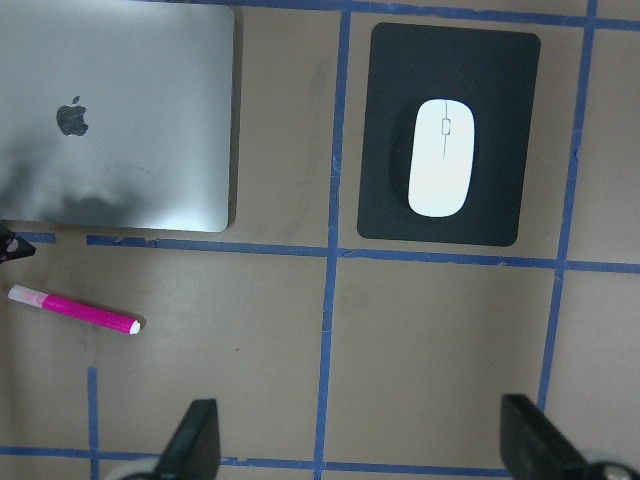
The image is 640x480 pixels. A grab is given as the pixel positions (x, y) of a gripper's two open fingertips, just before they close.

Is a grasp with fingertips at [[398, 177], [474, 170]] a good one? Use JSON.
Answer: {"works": true}

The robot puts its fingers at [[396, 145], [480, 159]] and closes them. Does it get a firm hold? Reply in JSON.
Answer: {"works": true}

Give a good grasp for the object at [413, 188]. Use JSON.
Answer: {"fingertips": [[398, 156], [477, 163]]}

